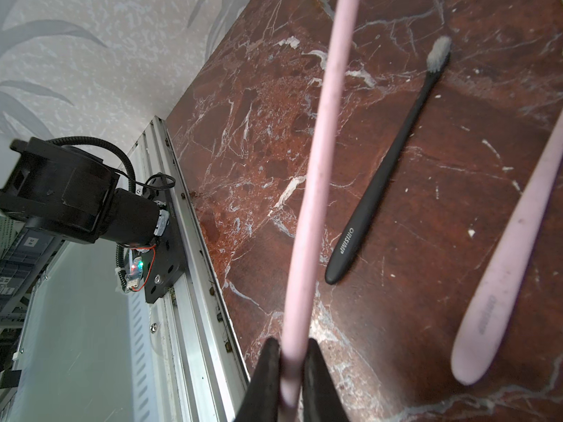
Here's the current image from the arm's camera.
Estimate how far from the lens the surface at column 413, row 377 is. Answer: Its depth is about 12.6 centimeters.
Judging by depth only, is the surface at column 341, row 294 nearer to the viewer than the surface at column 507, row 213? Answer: Nope.
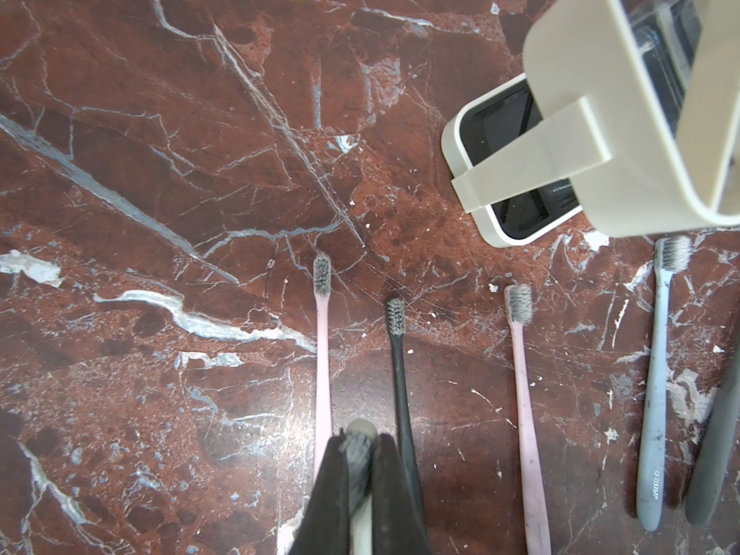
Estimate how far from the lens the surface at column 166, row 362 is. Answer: Its depth is about 17.5 centimeters.
